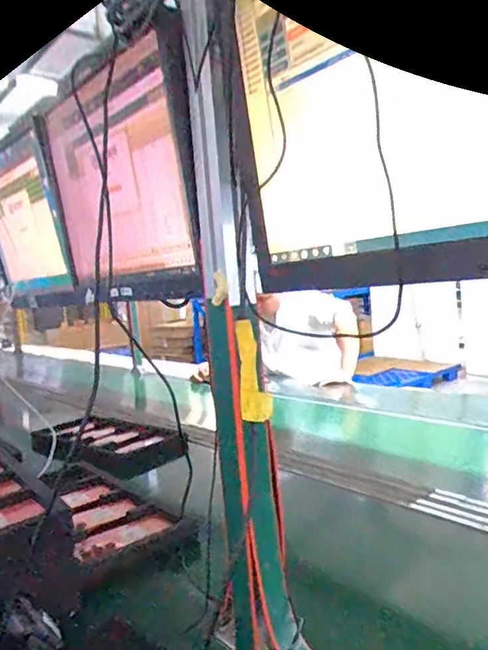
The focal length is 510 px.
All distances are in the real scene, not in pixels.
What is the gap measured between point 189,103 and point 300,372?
5.792 ft

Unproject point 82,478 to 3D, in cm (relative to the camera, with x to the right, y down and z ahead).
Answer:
(-35.3, 33.4, 112.7)

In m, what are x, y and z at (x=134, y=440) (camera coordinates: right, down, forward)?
(-0.291, 0.308, 1.369)

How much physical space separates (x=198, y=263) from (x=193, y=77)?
199mm

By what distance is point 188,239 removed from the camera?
59.7cm

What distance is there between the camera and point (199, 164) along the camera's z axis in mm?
563

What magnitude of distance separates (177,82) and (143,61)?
81 millimetres

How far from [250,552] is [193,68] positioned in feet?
1.739

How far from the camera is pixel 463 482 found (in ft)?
8.543

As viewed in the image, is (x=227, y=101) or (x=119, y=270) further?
(x=119, y=270)

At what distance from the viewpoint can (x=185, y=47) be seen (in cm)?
53.5

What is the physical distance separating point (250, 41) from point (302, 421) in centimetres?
199.4

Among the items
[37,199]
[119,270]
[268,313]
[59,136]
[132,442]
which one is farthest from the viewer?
[268,313]

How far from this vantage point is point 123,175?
2.258 ft

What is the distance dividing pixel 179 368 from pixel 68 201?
1.463 metres

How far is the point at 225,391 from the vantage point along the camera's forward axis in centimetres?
57.6

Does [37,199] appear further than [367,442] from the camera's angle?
No

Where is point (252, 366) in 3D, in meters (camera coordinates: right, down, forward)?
(0.008, 0.039, 0.484)

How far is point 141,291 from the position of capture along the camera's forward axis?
2.447 feet

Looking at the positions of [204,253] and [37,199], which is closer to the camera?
[204,253]

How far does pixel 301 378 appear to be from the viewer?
2250mm

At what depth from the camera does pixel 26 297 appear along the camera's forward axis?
1030mm

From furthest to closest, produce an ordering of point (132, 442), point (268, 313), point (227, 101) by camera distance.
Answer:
point (268, 313) → point (132, 442) → point (227, 101)
